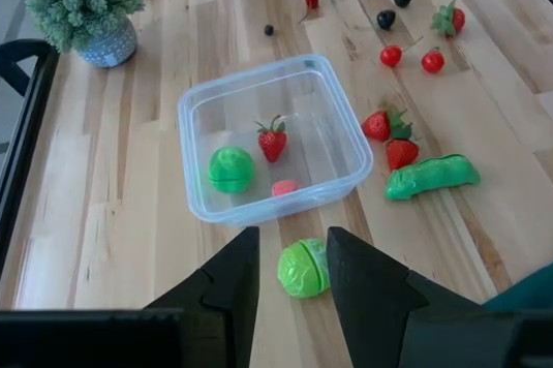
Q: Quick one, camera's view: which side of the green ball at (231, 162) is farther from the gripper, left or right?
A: left
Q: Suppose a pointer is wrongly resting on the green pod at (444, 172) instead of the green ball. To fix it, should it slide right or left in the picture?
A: left
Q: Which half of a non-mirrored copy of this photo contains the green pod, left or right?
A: right
